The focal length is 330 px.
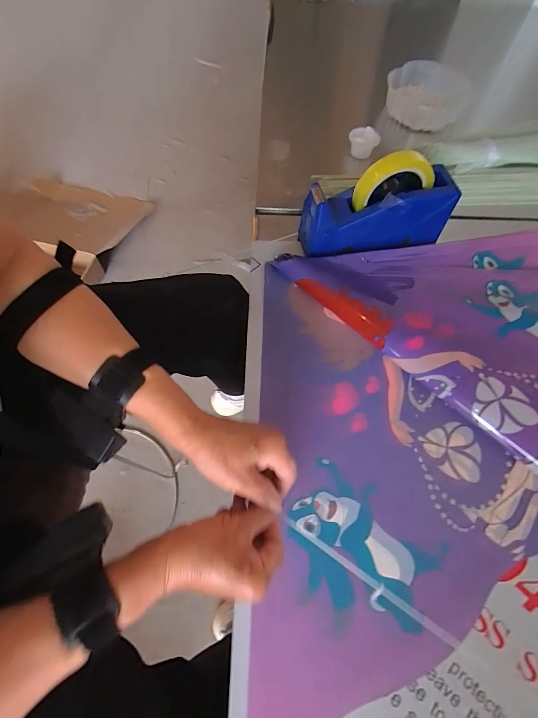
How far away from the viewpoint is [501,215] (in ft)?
1.764

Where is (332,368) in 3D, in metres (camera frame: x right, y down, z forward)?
(0.082, 0.012, 0.427)

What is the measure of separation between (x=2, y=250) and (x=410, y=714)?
0.496 metres

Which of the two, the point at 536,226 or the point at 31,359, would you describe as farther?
the point at 536,226

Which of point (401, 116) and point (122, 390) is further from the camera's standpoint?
point (401, 116)

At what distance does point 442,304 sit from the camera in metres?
0.439

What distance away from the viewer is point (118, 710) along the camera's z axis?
11.17 inches

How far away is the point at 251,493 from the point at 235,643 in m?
0.149

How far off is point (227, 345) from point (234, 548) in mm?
266

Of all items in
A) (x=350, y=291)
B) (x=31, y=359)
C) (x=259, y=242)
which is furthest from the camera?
(x=259, y=242)

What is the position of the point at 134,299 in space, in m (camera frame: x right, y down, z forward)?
(-0.172, -0.076, 0.423)

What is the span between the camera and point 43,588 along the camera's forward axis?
0.782 ft

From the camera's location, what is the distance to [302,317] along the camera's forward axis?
1.488ft

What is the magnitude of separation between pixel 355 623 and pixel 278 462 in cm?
17.4

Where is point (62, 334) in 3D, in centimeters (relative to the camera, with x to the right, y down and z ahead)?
(-16.6, -2.0, 26.5)

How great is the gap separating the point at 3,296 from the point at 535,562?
54.6 centimetres

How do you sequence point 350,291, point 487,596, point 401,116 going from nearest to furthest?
point 487,596 < point 350,291 < point 401,116

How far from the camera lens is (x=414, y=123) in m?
0.619

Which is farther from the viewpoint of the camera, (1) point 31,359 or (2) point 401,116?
(2) point 401,116

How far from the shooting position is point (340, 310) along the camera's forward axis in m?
0.444

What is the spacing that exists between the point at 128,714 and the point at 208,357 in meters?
0.362

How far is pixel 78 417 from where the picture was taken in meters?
0.286

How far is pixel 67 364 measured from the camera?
0.278m
